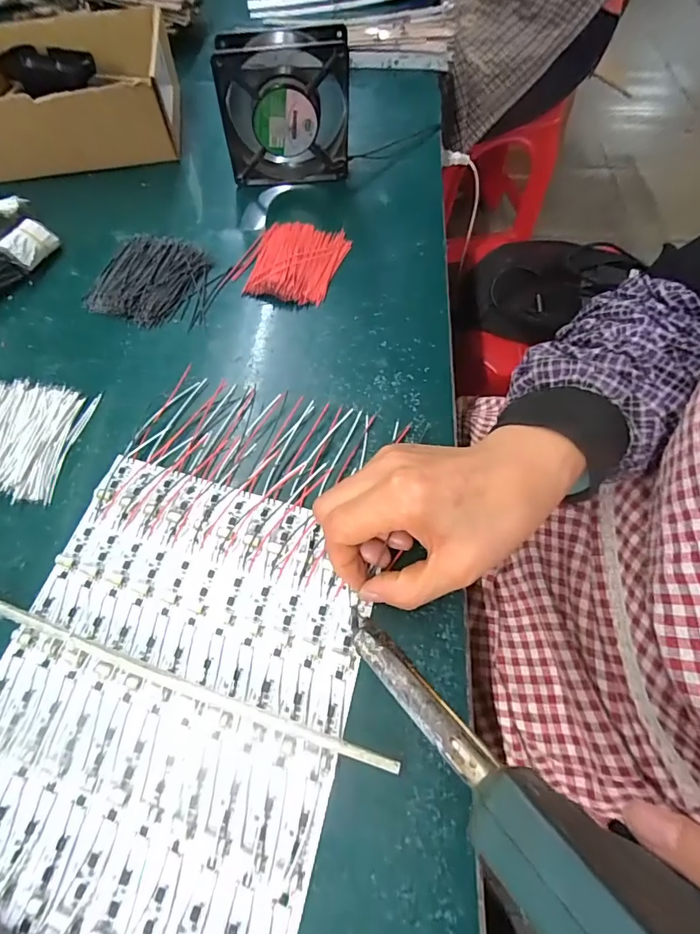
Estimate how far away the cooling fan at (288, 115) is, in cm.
44.1
